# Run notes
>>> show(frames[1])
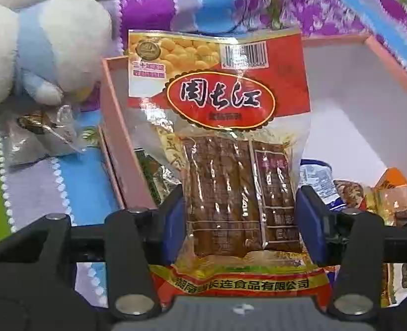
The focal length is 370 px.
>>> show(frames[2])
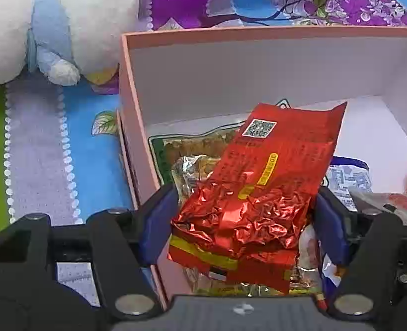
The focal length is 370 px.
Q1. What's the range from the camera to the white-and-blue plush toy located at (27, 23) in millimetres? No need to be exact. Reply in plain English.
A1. It's about 293mm away.

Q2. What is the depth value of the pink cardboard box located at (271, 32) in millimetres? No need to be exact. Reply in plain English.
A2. I'd estimate 294mm.

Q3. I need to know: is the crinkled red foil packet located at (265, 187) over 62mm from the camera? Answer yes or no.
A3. yes

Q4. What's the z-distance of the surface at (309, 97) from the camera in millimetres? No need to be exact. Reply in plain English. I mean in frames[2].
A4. Roughly 394mm from the viewpoint.

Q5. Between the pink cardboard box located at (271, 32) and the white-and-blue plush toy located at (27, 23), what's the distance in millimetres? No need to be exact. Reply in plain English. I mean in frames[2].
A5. ~220mm

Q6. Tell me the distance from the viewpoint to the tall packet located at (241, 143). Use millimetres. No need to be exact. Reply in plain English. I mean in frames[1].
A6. It's 163mm away.

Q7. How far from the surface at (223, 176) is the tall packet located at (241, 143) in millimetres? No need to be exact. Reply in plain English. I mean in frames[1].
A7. Roughly 18mm in a straight line.

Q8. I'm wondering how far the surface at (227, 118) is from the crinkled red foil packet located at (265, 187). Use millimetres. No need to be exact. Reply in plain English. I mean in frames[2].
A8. Best guess: 233mm.

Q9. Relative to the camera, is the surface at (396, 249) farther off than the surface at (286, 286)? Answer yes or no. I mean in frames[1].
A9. no

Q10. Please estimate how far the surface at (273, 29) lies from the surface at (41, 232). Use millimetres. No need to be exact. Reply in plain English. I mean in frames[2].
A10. Roughly 263mm in a straight line.

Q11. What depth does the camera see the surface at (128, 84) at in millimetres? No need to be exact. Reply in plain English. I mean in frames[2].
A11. Somewhere near 236mm.

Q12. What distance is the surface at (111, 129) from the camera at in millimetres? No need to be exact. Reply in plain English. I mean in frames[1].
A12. 301mm, roughly.

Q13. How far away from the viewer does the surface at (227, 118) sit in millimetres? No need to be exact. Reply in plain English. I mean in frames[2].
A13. The camera is 374mm from the surface at (227, 118).

